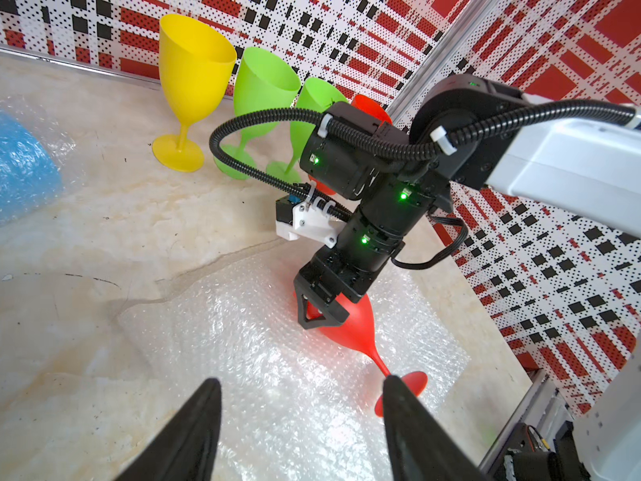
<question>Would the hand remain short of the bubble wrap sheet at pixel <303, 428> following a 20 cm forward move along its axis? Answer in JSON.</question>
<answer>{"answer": false}</answer>
